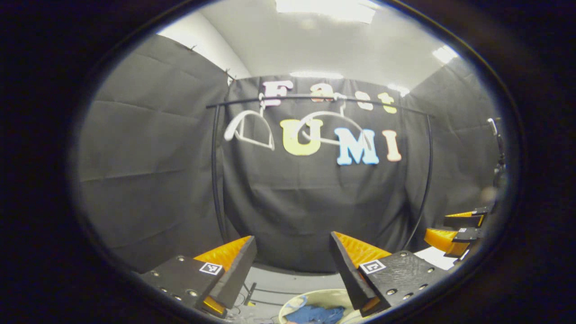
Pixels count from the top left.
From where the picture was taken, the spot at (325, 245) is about 0.893 m away.
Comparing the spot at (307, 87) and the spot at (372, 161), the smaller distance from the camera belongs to the spot at (372, 161).
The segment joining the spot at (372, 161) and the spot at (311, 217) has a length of 0.647 m.
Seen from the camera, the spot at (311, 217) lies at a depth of 0.910 m.
